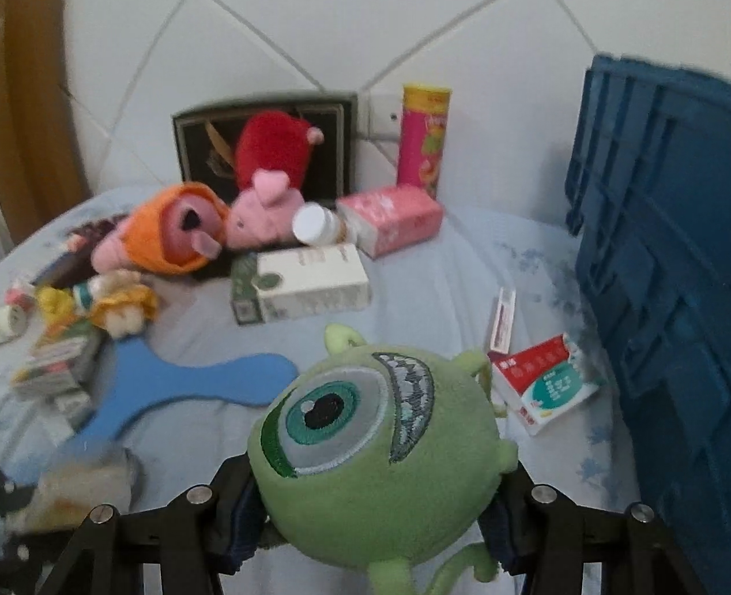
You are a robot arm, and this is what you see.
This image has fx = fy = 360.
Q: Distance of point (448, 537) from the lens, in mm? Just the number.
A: 63
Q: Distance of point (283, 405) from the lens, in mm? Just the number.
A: 91
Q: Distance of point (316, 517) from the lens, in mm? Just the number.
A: 66
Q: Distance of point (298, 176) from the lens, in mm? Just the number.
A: 437
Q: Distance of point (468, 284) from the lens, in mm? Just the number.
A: 410
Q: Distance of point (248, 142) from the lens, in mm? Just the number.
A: 415
